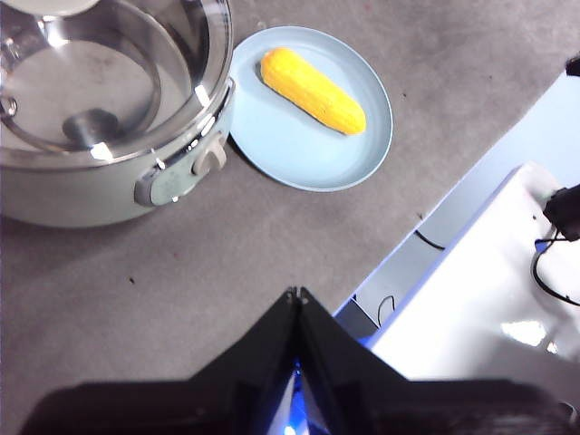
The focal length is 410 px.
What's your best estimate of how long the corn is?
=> 14 cm
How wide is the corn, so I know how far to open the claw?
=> 4 cm
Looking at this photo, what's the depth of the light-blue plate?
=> 45 cm
